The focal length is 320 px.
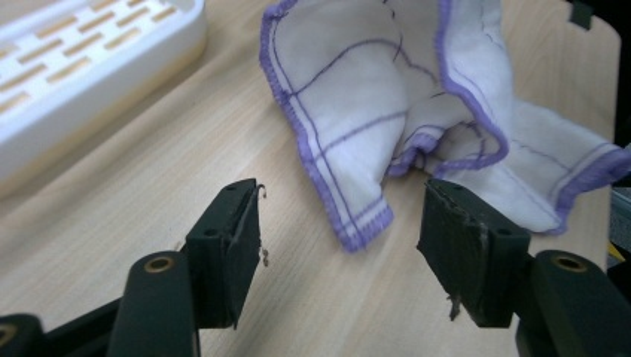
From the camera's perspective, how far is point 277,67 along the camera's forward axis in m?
0.17

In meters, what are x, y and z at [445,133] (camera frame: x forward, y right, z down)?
(0.161, 0.065, -0.023)

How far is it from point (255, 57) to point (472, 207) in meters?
0.16

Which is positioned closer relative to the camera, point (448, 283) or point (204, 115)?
point (448, 283)

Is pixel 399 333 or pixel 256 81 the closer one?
pixel 399 333

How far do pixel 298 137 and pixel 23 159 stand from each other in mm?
113

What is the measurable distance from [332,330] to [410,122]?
4.14 inches

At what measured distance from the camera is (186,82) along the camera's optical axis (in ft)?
0.59

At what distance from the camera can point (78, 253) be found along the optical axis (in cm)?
12.6

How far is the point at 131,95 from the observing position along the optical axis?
15.9cm

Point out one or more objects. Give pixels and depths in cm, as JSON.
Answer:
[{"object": "cloth", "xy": [365, 219], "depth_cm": 14.6}]

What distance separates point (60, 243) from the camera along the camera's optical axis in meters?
0.13

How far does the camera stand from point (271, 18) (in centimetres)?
16.2

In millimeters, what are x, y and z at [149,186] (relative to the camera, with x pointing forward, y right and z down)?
(146, -75, 4)

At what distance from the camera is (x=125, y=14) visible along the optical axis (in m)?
0.18

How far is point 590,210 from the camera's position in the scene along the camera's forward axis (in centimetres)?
19.6

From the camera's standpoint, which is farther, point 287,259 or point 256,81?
point 256,81

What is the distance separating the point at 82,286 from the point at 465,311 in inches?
6.34
